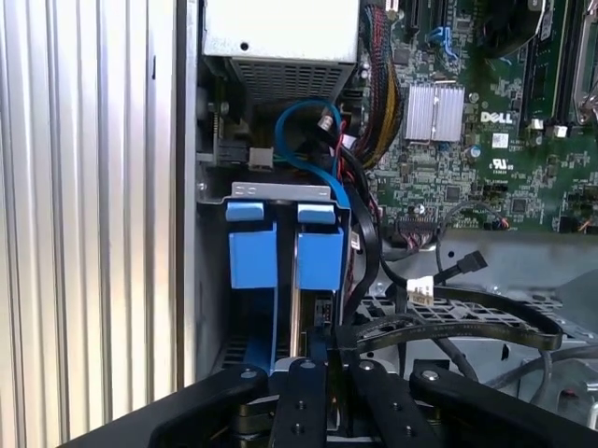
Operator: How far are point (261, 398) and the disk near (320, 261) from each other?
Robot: Around 7.4 cm.
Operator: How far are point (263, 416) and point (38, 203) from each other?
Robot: Around 30.4 cm.
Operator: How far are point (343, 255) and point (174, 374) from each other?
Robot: Around 24.1 cm.
